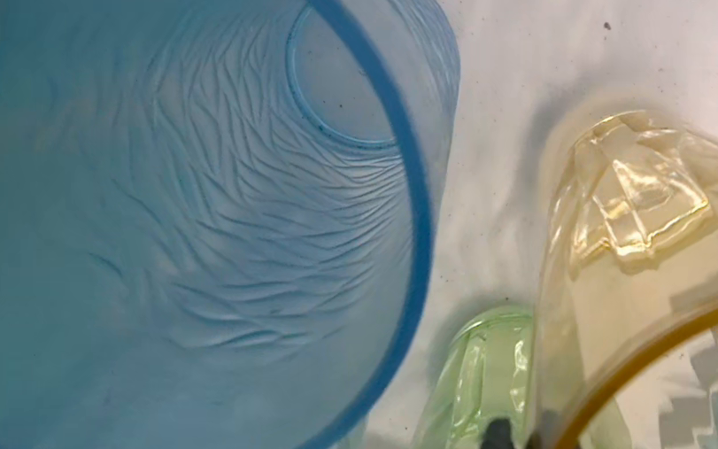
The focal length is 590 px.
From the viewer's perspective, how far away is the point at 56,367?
0.121 metres

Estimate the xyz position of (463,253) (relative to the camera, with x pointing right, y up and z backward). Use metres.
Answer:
(0.042, -0.010, -0.233)

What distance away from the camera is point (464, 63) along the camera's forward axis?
0.208 metres

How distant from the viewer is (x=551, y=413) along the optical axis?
0.088 meters

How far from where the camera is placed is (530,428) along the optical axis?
9.4 centimetres

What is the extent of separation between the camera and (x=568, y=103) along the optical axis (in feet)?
0.665

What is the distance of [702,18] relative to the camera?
0.589 feet

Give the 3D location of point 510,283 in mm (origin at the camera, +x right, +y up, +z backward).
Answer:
(60, -22, -233)

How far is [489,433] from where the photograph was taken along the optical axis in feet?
0.308

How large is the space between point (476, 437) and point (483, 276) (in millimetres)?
52

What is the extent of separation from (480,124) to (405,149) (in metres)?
0.141

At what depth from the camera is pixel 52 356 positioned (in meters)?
0.121

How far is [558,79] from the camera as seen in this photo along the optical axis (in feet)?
0.658

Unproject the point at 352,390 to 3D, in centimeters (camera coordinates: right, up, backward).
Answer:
(0.1, -2.2, -9.6)
